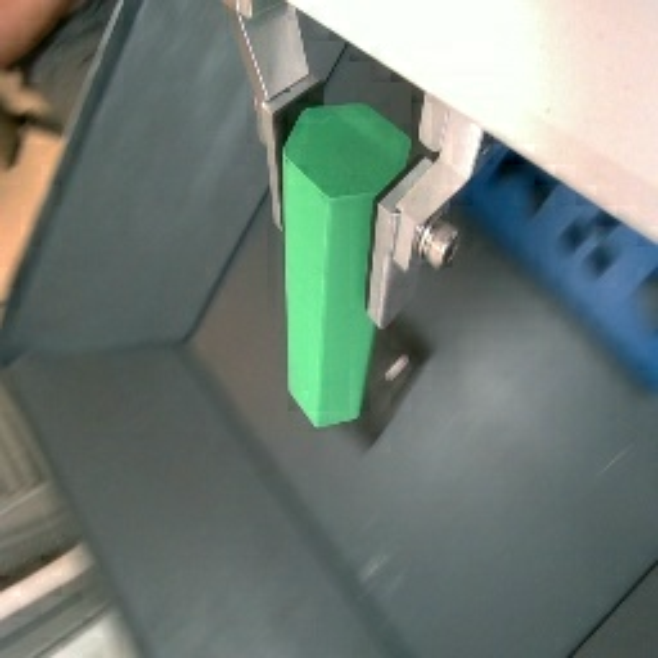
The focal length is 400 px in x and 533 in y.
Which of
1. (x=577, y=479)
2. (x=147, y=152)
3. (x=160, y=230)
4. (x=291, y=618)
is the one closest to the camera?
(x=577, y=479)

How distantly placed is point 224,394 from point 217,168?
0.759ft

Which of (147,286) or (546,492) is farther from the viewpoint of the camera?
(147,286)

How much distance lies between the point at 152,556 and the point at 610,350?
0.520 metres

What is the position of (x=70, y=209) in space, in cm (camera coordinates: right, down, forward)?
(-31.5, -11.3, 50.0)

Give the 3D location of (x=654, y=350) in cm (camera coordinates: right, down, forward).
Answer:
(28.4, 1.4, 33.9)

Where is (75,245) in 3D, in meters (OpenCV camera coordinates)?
(-0.318, -0.081, 0.515)

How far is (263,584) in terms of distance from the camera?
1.546 feet

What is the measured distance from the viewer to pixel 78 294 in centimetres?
53.9

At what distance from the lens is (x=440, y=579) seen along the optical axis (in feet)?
1.484

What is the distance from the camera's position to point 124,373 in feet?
1.846

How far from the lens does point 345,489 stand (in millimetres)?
498

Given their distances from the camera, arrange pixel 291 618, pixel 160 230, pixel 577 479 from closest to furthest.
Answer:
pixel 577 479 < pixel 291 618 < pixel 160 230

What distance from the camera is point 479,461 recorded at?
43.8 cm

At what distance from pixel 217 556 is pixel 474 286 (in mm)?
380

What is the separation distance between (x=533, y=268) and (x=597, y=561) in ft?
0.750

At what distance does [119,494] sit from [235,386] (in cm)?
17.3

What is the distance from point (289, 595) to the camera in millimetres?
470

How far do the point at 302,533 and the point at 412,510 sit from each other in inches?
5.51

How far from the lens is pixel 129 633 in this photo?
1.426ft

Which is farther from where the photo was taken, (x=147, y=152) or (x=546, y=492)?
(x=147, y=152)

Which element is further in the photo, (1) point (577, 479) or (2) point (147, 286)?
(2) point (147, 286)

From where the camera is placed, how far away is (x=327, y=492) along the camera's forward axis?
0.506m
